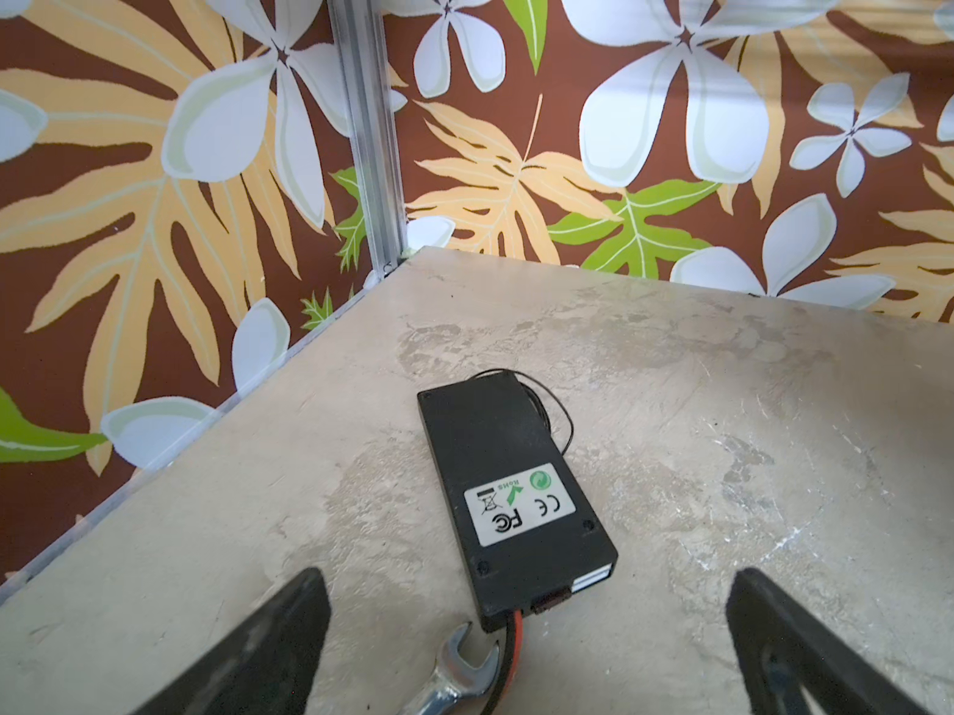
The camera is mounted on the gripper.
Of the desk located at (740, 412) and the white label located at (522, 503), the lower depth value goes to the white label.
The estimate for the length of the black box located at (498, 445) is 13.9 cm.
From the image, the width of the black box located at (498, 445) is estimated at 6.6 cm.
Looking through the camera, the black box located at (498, 445) is about 23.5 cm away.
